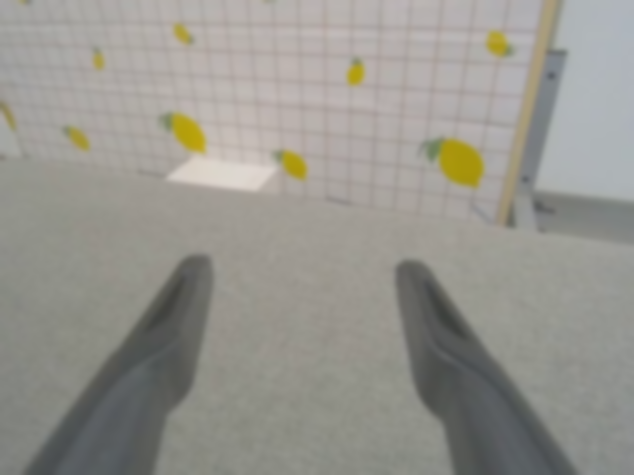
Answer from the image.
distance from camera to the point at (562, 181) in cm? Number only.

102.6

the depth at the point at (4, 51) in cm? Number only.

108.5

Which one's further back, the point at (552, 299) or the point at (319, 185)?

point at (319, 185)

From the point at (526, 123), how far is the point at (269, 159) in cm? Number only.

50.3

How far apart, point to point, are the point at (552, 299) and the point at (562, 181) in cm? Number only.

80.3

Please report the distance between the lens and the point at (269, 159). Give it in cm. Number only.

101.6

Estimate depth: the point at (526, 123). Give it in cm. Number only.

81.1

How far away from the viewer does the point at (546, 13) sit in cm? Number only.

71.5

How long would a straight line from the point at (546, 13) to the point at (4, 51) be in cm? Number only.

118.3

